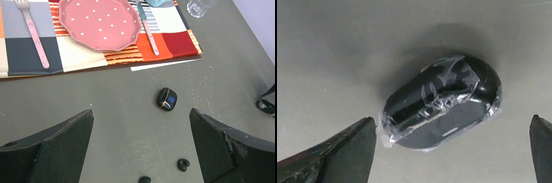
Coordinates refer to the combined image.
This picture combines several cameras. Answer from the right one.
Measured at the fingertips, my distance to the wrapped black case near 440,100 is 1.5 cm.
